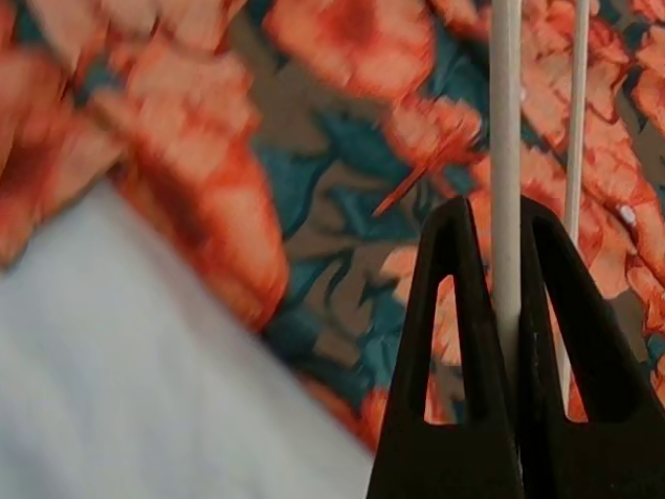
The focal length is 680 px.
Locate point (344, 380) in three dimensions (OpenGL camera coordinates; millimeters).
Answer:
(6, -55, -287)

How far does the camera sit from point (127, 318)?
27.1cm

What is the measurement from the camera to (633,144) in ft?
1.500

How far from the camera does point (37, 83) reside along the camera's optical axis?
0.919 feet

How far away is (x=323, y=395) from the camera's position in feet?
0.941

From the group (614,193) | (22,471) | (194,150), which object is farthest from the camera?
(614,193)

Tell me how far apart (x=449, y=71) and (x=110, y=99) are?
0.638 feet

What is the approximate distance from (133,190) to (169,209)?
0.053 feet

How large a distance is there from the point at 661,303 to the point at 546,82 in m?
0.164

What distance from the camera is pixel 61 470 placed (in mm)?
243

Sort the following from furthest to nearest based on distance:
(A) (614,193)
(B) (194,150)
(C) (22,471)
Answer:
1. (A) (614,193)
2. (B) (194,150)
3. (C) (22,471)

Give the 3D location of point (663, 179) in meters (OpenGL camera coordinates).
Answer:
(0.240, 0.051, -0.461)

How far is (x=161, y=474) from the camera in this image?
0.841ft

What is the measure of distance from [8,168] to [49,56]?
5.3 cm

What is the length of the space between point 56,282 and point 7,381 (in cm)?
3.8

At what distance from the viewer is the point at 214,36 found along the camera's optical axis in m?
0.324

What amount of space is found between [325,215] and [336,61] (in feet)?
0.284

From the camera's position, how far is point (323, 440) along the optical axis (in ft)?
0.943

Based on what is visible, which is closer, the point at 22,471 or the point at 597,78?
the point at 22,471

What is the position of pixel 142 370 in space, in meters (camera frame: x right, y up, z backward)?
(-0.070, -0.046, -0.267)

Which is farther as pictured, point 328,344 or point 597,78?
point 597,78

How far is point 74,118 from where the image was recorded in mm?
281

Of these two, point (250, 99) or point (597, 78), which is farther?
point (597, 78)
